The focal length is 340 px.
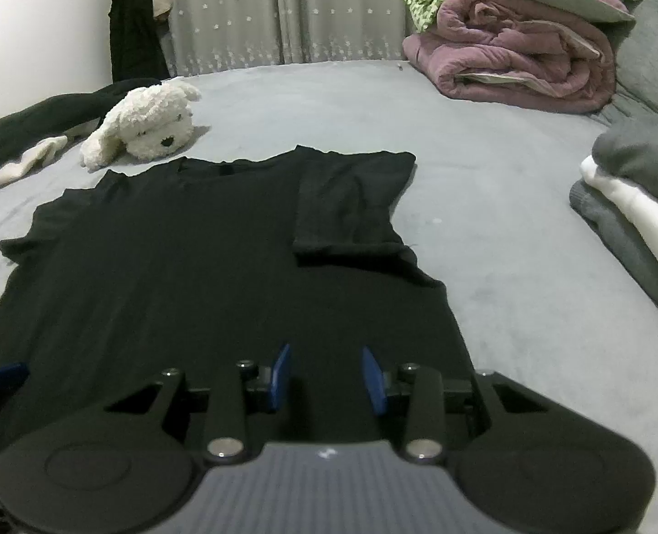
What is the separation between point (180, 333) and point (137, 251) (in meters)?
0.121

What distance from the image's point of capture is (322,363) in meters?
0.183

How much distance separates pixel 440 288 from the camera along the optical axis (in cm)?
22.3

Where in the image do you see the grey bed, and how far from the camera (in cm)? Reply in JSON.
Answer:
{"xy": [505, 248], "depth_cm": 25.8}

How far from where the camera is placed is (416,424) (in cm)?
6.2

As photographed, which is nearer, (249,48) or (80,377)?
(80,377)

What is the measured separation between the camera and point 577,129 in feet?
1.709

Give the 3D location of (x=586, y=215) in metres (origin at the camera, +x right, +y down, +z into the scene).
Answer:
(0.271, -0.055, 0.279)

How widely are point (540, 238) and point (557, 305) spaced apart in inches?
3.36

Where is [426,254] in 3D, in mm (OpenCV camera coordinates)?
(76, -10, 256)

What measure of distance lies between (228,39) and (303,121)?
201.6 centimetres

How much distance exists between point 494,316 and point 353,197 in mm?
168

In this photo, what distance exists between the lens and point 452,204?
0.311m

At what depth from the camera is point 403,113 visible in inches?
21.84

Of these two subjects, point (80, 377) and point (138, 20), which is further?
point (138, 20)

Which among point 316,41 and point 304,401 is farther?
point 316,41

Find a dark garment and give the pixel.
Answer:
(40, 115)

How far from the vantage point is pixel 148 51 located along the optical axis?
6.005 ft

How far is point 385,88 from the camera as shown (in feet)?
2.397
